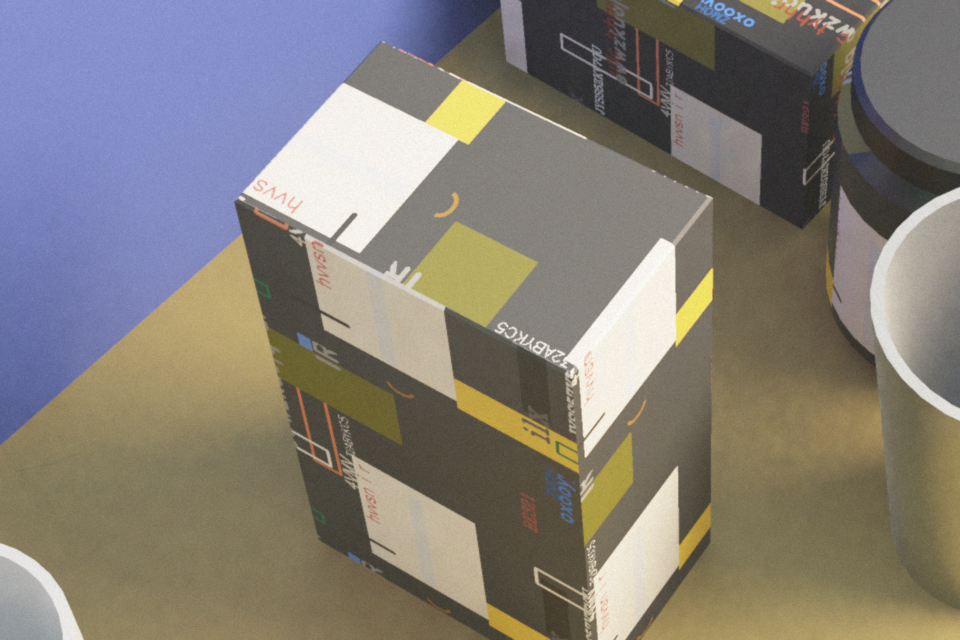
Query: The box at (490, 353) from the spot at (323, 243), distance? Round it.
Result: Approx. 0.05 m
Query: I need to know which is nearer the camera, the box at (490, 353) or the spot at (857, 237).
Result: The box at (490, 353)
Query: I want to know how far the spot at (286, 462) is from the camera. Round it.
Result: Approx. 0.71 m
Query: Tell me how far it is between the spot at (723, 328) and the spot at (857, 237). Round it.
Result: Approx. 0.07 m
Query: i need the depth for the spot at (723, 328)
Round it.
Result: Approx. 0.72 m
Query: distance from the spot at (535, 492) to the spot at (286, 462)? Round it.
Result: Approx. 0.14 m
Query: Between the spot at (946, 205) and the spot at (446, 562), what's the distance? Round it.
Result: Approx. 0.16 m
